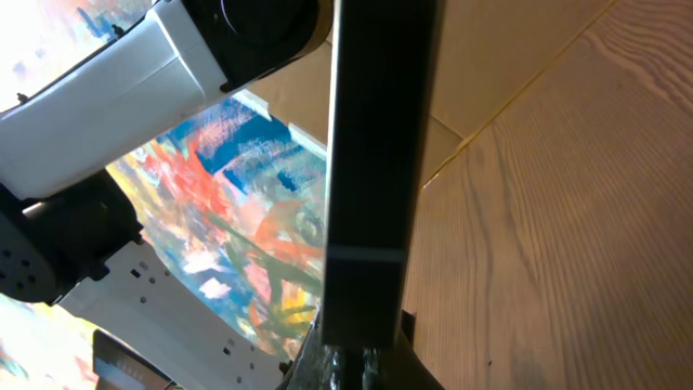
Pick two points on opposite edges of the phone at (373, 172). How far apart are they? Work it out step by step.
Actual size ≈ 1.2 cm
Opposite edges: (328, 170), (419, 176)
Size in the image = √((419 − 328)² + (176 − 170)²) = 91 px
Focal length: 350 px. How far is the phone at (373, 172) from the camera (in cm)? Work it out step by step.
Distance from the camera = focal length × actual size ÷ size in the image = 350 × 1.2 ÷ 91 = 4.6 cm
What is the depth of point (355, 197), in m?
0.048
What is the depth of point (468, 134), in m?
0.712
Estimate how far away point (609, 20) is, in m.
0.510
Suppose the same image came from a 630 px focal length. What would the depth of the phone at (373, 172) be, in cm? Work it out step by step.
Distance from the camera = focal length × actual size ÷ size in the image = 630 × 1.2 ÷ 91 = 8.3 cm
